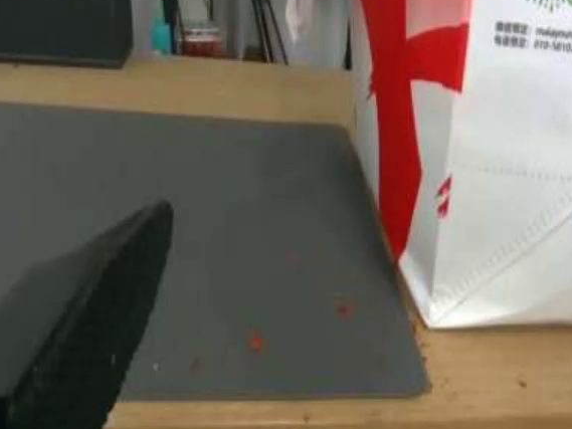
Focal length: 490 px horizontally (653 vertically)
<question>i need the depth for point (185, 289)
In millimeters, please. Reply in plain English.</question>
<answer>Point (185, 289) appears at a camera distance of 354 millimeters.</answer>
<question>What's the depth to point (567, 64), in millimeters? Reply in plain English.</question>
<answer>Point (567, 64) sits 268 millimeters from the camera.</answer>
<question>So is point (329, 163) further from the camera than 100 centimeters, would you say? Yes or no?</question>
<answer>no</answer>
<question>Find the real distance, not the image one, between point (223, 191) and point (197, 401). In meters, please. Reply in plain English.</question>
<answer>The actual distance between point (223, 191) and point (197, 401) is close to 0.217 meters.</answer>
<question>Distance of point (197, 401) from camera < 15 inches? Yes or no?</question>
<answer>yes</answer>
